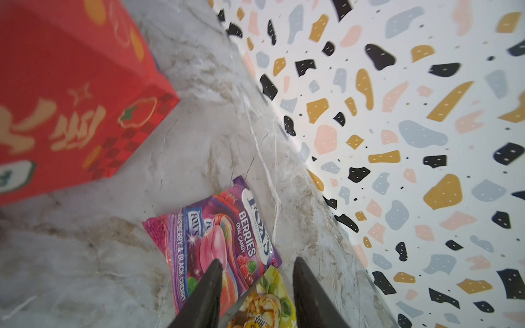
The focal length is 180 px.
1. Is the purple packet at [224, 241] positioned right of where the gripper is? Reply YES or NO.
NO
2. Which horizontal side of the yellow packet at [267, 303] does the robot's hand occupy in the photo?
left
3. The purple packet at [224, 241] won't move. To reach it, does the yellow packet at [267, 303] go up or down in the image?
up
